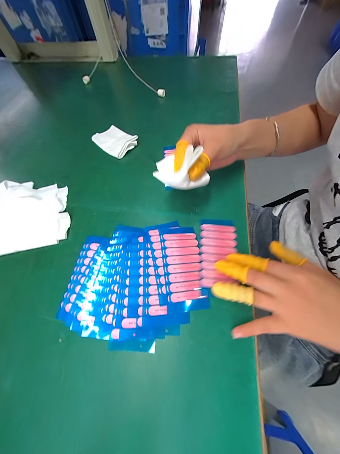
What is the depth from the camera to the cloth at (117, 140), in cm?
34.9
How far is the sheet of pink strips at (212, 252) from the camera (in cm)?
23.3
